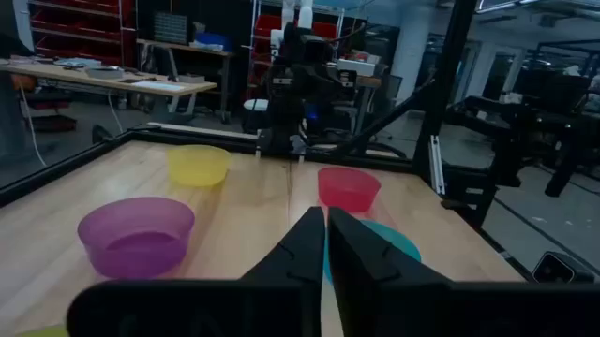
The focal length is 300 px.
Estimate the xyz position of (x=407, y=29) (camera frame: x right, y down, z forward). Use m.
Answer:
(1.493, -2.018, 4.277)

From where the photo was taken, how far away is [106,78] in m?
1.915

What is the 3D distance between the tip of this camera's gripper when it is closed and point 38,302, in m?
0.320

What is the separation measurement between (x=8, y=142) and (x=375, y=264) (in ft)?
11.055

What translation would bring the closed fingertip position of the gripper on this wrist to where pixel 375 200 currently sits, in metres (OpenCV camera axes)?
(0.134, 0.039, 0.489)

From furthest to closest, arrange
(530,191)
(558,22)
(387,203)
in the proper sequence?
(558,22) → (530,191) → (387,203)

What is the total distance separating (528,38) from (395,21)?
1944mm

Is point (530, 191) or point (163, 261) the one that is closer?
point (163, 261)

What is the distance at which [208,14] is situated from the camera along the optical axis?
11.821 ft

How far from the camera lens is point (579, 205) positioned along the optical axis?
10.227 feet

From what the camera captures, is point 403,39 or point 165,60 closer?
point 165,60

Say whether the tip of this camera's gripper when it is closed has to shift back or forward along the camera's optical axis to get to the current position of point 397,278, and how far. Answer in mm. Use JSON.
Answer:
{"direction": "back", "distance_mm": 50}

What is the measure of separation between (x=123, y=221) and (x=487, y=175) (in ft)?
2.655

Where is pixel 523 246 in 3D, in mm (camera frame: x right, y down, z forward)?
(1604, 545, 2174)

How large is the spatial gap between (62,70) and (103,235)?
2245 mm

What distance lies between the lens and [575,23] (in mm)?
4182

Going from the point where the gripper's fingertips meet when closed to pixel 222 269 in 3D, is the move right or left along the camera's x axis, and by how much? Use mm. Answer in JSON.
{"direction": "left", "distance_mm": 102}

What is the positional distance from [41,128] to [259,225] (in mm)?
3553

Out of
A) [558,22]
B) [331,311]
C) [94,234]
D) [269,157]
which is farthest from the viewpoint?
[558,22]

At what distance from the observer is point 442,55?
0.684 meters

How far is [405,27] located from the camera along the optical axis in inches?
168.31

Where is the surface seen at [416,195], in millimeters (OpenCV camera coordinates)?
(251, 52, 663)

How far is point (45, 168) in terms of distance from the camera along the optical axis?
502 mm

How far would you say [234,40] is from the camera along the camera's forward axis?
3675mm

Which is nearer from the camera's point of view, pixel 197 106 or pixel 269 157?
pixel 269 157

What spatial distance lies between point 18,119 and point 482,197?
10.621 feet

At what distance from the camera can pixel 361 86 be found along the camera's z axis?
2294 millimetres
